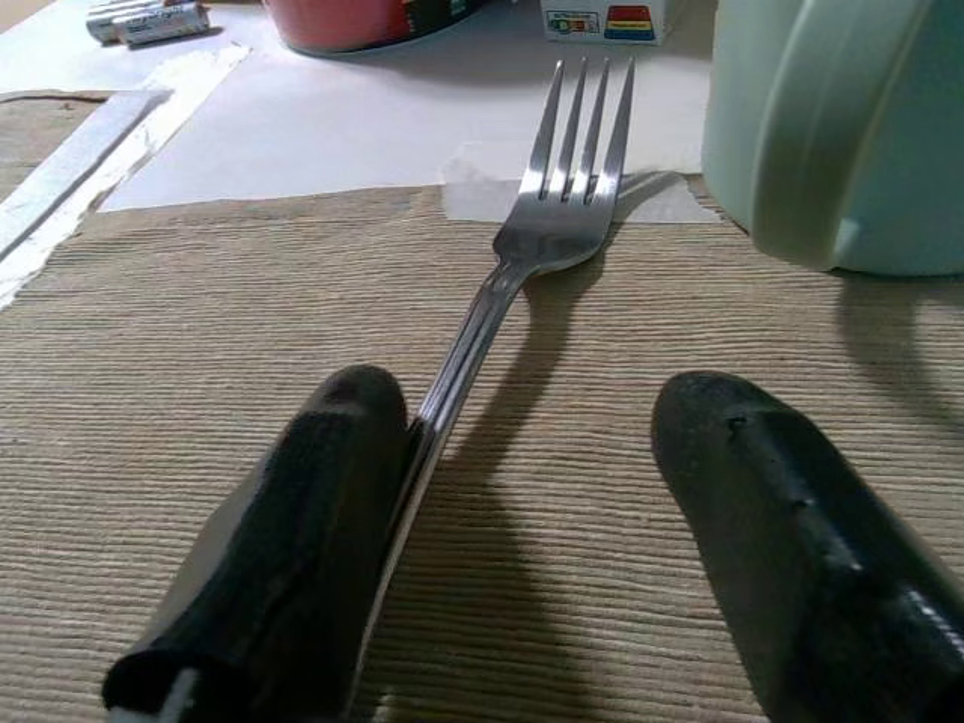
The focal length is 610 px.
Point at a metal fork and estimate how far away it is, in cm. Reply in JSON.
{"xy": [553, 229], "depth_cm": 14.8}
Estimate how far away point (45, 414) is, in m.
0.14
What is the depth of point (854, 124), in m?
0.08
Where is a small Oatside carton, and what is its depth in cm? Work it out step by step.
Pixel: (577, 21)
Endpoints: (544, 22), (674, 22)
Size in the image = 674 - 544 = 130 px
True size ≈ 4.7 cm
Distance = focal length · true size / size in the image = 610 · 4.7 / 130 = 22.1 cm
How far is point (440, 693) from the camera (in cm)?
8.4
